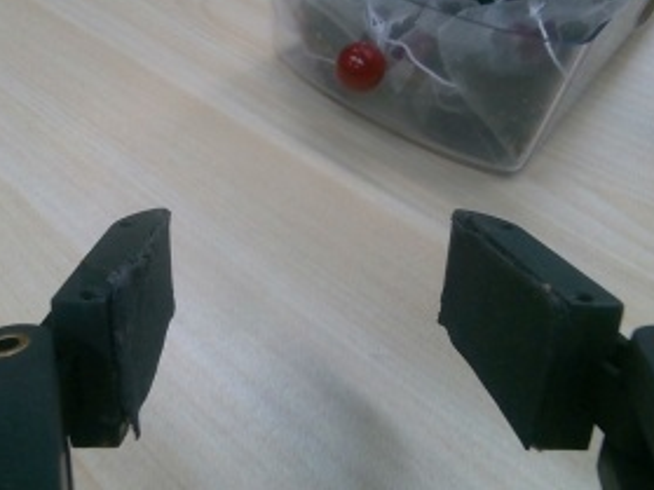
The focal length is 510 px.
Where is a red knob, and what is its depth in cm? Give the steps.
Pixel: (362, 64)
Edge pixels: (343, 49), (377, 82)
Span in the image = sqrt((377 - 343)^2 + (82 - 49)^2) = 47 px
Actual span ≈ 1.6 cm
Depth = focal length * actual span / span in the image = 510 * 1.6 / 47 = 17.4 cm
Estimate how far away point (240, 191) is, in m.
0.179
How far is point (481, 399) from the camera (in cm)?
13.3
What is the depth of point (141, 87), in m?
0.217
